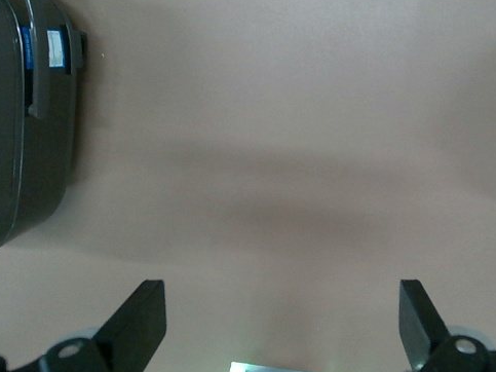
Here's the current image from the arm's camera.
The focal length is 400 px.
> The lid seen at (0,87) never gets reached by a sideways scan starting at the image centre if the scan goes which way, left or right?
Right.
> If the gripper pulled the lid sideways toward itself, which way would the lid slide, left or right, from the camera's view?
Right.
